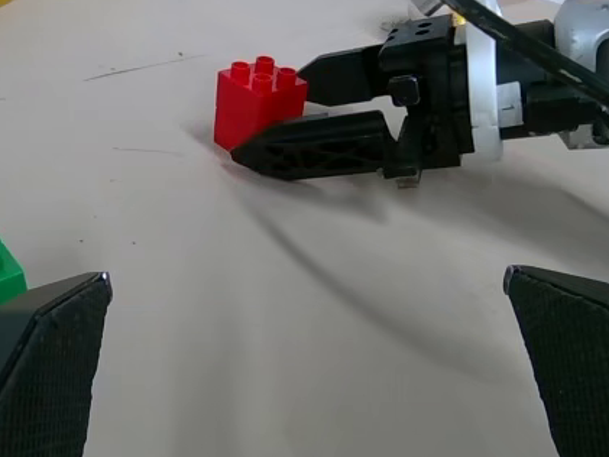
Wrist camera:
ok so the point at (x=158, y=227) and the point at (x=81, y=404), which one is further away from the camera in this shot The point at (x=158, y=227)
how far away is the point at (x=295, y=230) from the camera in this shot Approximately 246 mm
Please tell me the depth of the point at (x=217, y=126) as seen from the camera. Approximately 278 mm
Of the point at (x=184, y=440) and the point at (x=51, y=450), which is a longer way from the camera? The point at (x=184, y=440)
What's the distance to the point at (x=360, y=298) from the camera position? Approximately 216 mm
I want to know how far the point at (x=158, y=227) is from the point at (x=81, y=404). Approximately 158 mm
